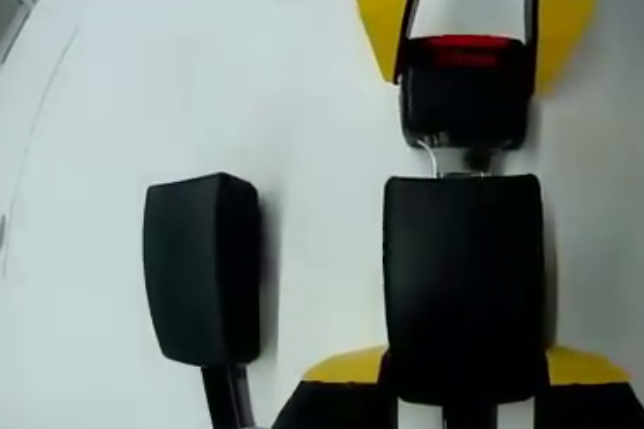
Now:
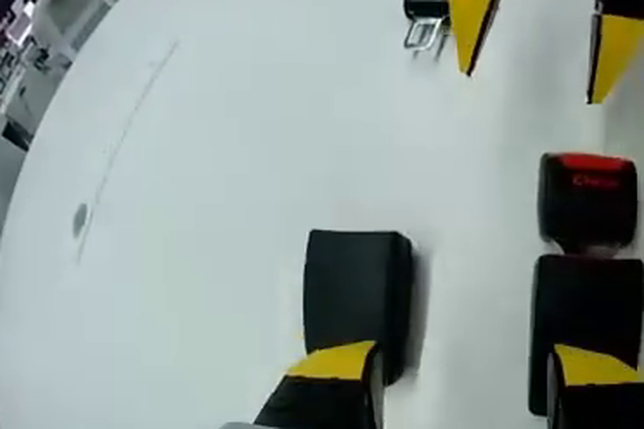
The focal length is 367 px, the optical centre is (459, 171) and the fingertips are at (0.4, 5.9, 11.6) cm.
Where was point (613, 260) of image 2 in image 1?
[497, 176]
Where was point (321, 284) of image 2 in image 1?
[160, 242]
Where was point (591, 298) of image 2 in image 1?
[465, 226]
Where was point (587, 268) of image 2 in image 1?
[458, 190]
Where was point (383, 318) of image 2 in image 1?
[216, 272]
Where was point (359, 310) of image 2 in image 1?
[192, 266]
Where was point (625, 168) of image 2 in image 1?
[508, 46]
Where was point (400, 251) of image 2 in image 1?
[233, 193]
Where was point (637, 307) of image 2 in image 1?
[535, 235]
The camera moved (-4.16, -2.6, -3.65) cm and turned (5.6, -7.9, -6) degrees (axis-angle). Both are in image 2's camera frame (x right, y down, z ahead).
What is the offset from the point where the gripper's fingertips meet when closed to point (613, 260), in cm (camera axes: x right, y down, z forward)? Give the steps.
In image 1: (497, 176)
Lens distortion: too large to triangulate
Depth by eye ≈ 14.5 cm
Right of the camera ≈ 6.6 cm
Down from the camera ≈ 3.8 cm
Offset = (right, down, depth) - fingertips = (6.6, 3.8, 14.5) - (0.4, 5.9, 11.6) = (6.2, -2.1, 2.9) cm
Would the fingertips close on that exact spot? no
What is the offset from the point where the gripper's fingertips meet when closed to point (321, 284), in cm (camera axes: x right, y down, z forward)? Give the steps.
In image 1: (160, 242)
Lens distortion: too large to triangulate
Depth by eye ≈ 15.7 cm
Right of the camera ≈ -6.5 cm
Down from the camera ≈ 5.3 cm
Offset = (right, down, depth) - fingertips = (-6.5, 5.3, 15.7) - (0.4, 5.9, 11.6) = (-6.9, -0.6, 4.1) cm
Would the fingertips close on that exact spot? no
